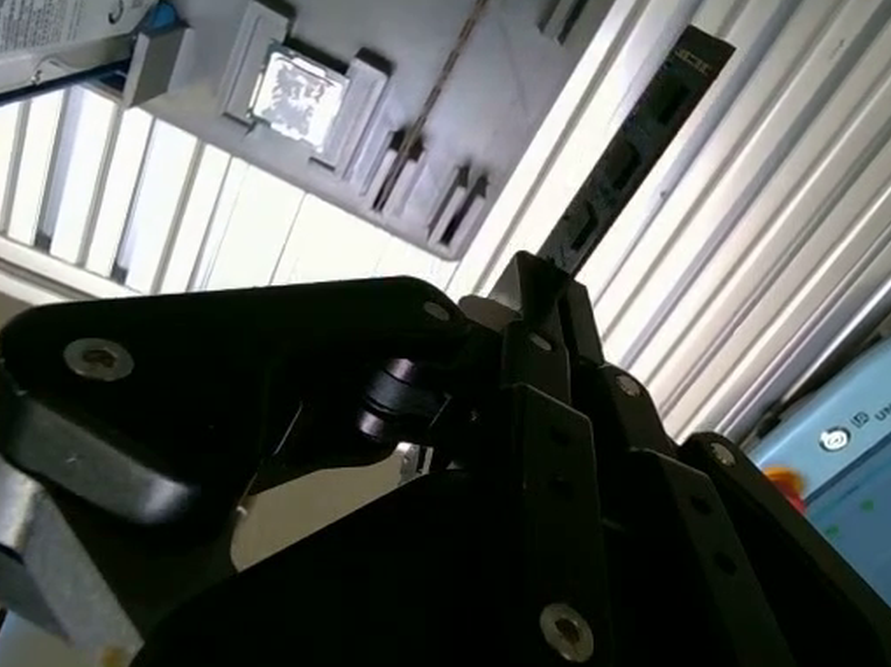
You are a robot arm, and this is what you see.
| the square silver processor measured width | 4 centimeters |
